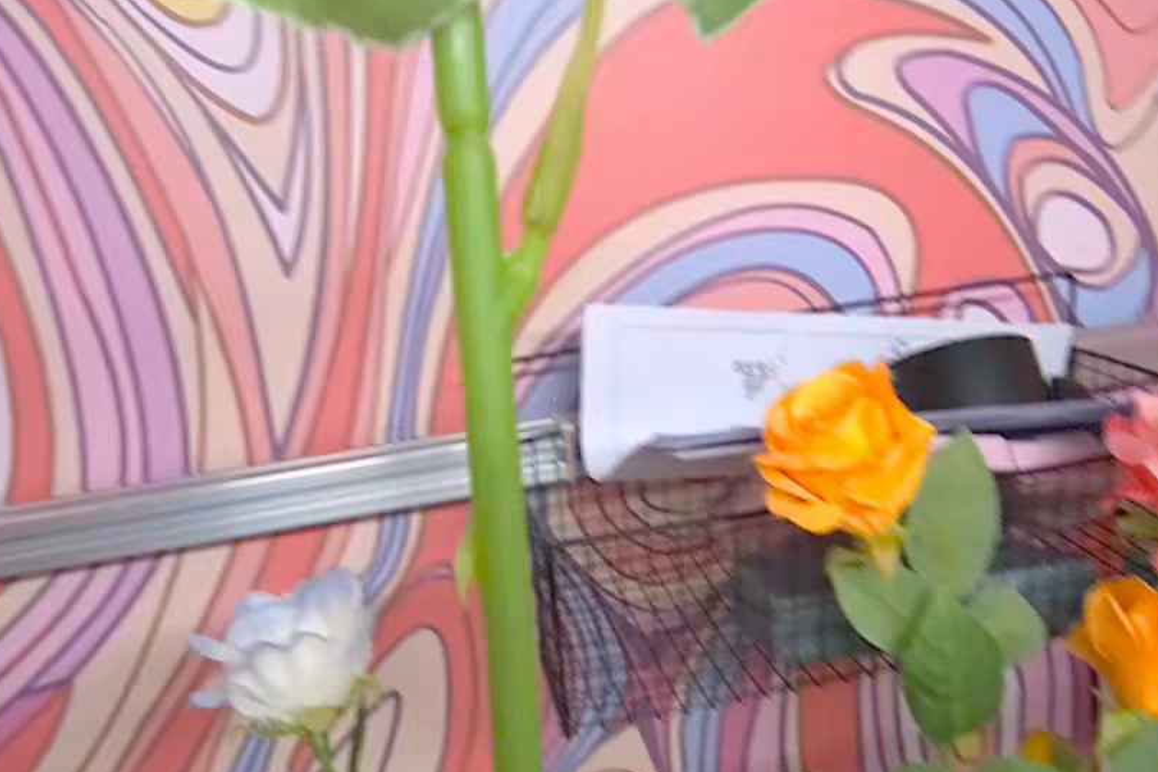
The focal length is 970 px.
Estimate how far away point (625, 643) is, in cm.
63.6
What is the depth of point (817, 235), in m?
0.608
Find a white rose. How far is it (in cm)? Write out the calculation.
Pixel: (295, 653)
Edge pixels: (218, 679), (373, 634)
Size in the image = sqrt((373 - 218)^2 + (679 - 634)^2) = 161 px
Physical size ≈ 6.1 cm
Distance = focal length * physical size / size in the image = 970 * 6.1 / 161 = 36.8 cm
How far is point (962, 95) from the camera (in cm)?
60.7
